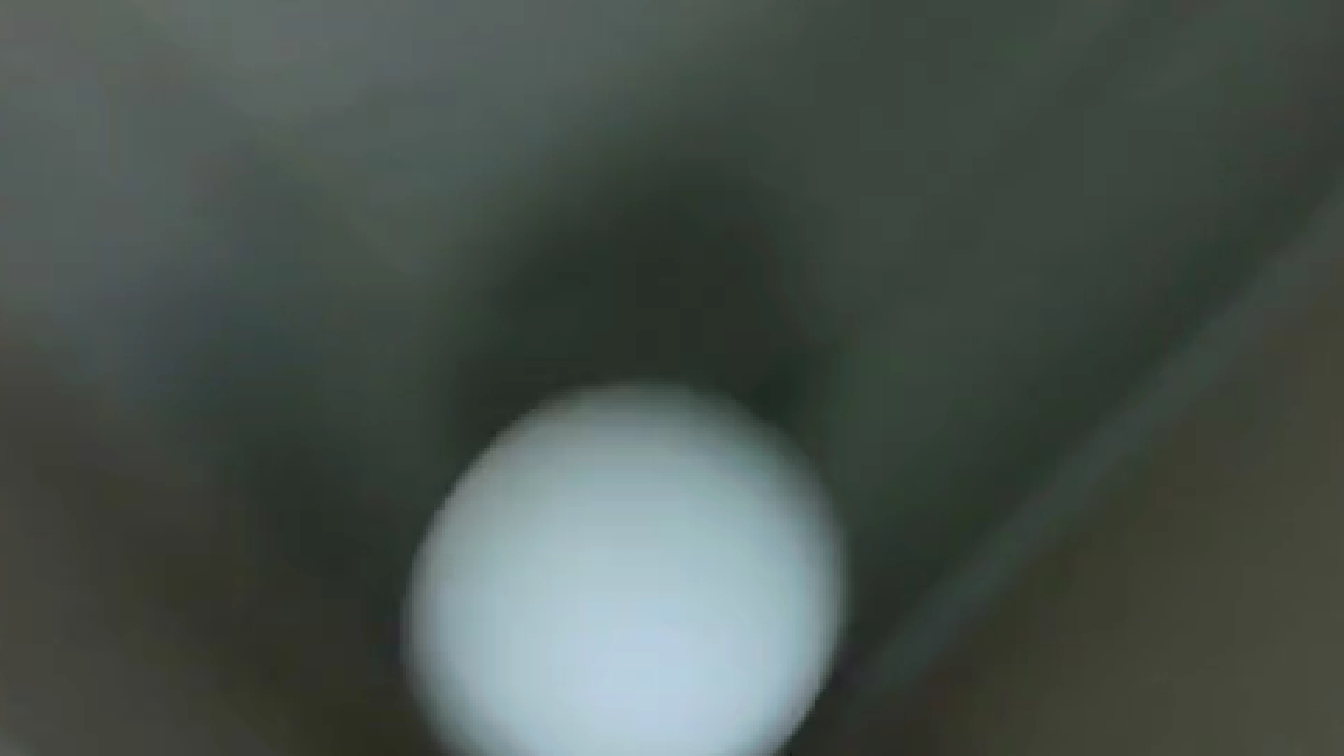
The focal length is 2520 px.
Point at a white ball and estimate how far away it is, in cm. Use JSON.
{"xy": [625, 581], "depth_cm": 24.0}
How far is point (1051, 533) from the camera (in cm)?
28.6
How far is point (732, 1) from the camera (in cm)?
28.0
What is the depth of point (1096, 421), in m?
0.287
